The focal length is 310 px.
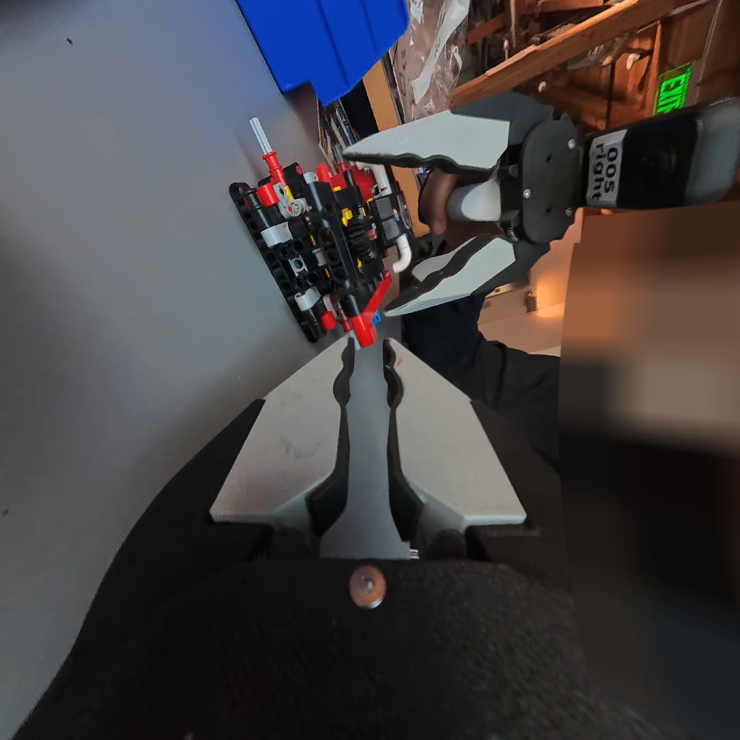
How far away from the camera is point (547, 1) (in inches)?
183.46

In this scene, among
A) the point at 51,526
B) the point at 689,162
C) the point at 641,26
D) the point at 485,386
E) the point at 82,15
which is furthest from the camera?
the point at 641,26

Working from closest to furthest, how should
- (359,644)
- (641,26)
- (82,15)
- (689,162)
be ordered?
(359,644), (82,15), (689,162), (641,26)

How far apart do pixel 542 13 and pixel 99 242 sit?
7762 mm

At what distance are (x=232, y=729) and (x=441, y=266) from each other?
9.50 inches

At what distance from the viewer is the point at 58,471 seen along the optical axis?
68 mm

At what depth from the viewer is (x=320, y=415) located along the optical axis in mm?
89

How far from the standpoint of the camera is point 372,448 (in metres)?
0.237

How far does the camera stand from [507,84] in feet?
9.454

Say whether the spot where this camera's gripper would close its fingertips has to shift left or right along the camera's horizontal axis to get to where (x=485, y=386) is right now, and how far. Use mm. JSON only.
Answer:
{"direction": "right", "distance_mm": 165}

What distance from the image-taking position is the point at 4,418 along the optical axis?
62 mm

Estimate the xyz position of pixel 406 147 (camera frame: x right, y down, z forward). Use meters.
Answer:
(0.020, -0.121, 0.169)

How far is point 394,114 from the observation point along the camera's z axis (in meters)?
0.452

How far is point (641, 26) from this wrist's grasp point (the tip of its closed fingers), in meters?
4.324

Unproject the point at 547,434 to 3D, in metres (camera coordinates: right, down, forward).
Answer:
(0.226, 0.083, 0.396)

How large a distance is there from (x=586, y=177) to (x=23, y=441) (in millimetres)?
295

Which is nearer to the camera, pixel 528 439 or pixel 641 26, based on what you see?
pixel 528 439

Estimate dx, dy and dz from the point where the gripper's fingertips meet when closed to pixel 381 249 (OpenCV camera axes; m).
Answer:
(0.007, -0.053, 0.024)

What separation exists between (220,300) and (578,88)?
24.493 feet

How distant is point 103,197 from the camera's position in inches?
3.60

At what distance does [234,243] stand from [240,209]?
2.0 centimetres

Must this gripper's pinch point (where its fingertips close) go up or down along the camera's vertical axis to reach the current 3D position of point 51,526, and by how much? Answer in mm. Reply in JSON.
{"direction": "down", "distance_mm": 48}

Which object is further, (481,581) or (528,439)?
(528,439)

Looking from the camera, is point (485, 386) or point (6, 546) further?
point (485, 386)

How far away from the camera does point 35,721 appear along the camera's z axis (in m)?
0.040

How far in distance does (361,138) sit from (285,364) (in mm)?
511

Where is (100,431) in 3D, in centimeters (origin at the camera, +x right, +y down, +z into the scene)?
(-6.7, 1.5, 7.7)
